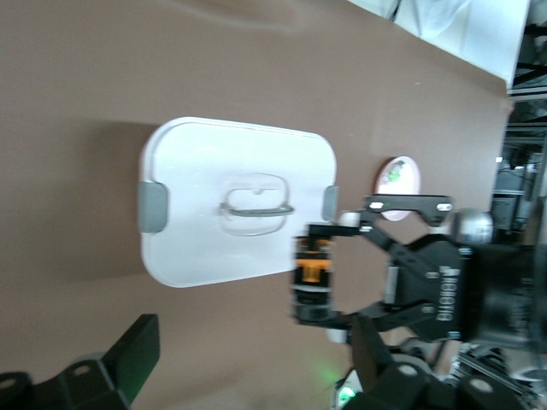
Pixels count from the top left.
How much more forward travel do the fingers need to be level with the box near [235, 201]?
About 0.328 meters along the axis.
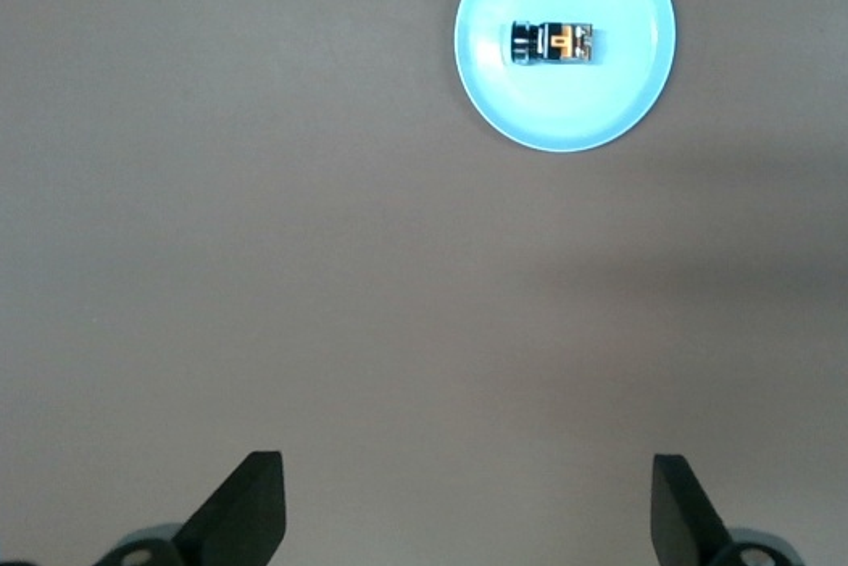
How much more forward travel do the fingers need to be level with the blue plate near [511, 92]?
About 0.404 meters along the axis.
